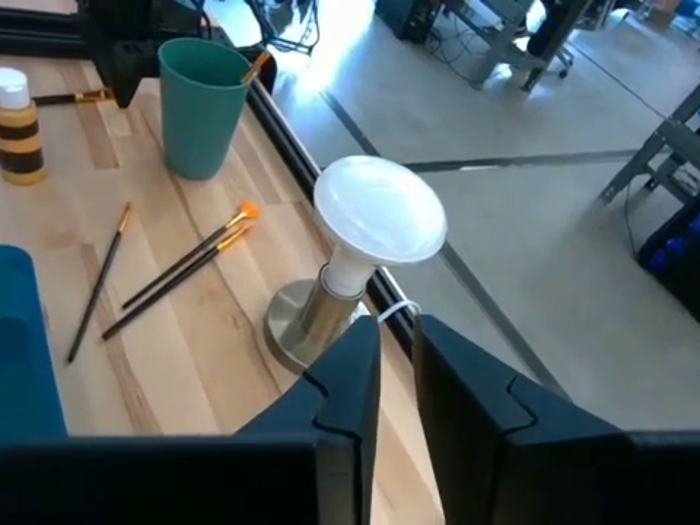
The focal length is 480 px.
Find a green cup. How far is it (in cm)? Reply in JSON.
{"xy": [203, 66], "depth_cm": 47.4}
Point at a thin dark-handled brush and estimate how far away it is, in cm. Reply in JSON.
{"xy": [206, 257], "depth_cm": 44.3}
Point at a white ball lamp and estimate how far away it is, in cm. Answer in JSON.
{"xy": [378, 204], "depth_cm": 30.8}
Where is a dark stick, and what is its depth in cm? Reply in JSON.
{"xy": [118, 234], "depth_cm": 42.6}
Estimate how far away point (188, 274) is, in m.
0.426
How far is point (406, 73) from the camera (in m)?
3.062
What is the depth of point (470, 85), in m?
3.283
